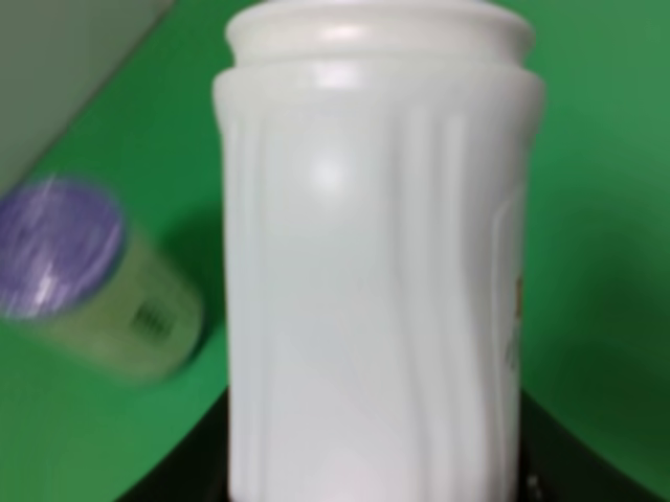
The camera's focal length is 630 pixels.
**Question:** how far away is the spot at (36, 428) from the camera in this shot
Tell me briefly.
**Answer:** Along the camera's viewing axis, the spot at (36, 428) is 34.2 centimeters out.

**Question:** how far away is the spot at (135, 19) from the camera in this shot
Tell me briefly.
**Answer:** Along the camera's viewing axis, the spot at (135, 19) is 50.2 centimeters out.

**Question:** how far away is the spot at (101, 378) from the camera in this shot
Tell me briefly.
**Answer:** Along the camera's viewing axis, the spot at (101, 378) is 34.9 centimeters out.

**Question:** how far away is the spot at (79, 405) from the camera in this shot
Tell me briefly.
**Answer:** Along the camera's viewing axis, the spot at (79, 405) is 34.4 centimeters out.

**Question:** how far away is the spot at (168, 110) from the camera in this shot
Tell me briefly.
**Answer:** Along the camera's viewing axis, the spot at (168, 110) is 44.6 centimeters out.

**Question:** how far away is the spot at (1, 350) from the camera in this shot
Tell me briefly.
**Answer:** Along the camera's viewing axis, the spot at (1, 350) is 36.9 centimeters out.

